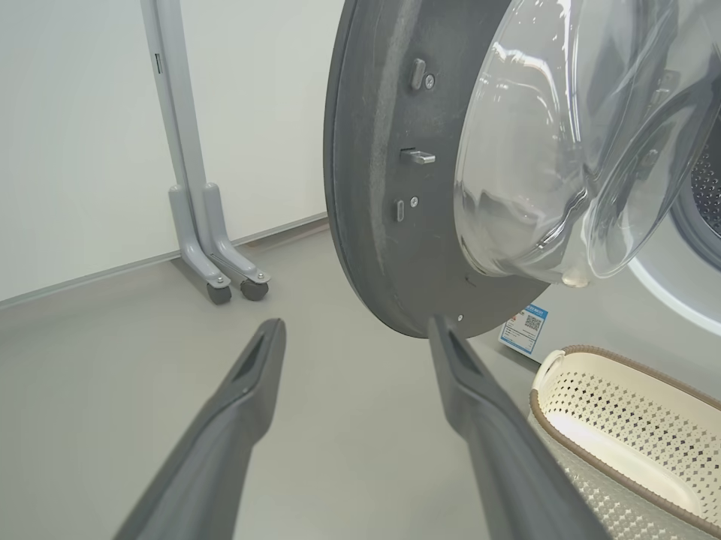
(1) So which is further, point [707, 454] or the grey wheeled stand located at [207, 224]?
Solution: grey wheeled stand located at [207, 224]
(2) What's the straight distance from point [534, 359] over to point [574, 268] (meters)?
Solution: 0.485
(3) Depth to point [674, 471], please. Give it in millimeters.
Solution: 516
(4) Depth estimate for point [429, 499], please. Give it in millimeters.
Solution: 481
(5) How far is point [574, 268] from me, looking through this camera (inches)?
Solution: 12.0
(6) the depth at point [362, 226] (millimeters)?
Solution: 254
